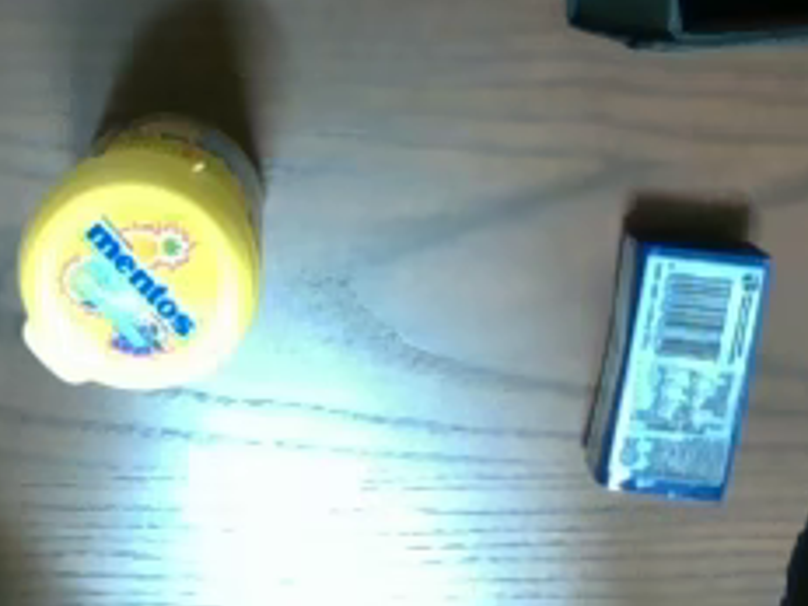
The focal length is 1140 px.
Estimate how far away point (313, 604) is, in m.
0.37
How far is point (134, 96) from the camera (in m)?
0.34
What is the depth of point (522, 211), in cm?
34.8
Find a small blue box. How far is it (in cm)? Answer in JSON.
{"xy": [690, 288], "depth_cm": 32.8}
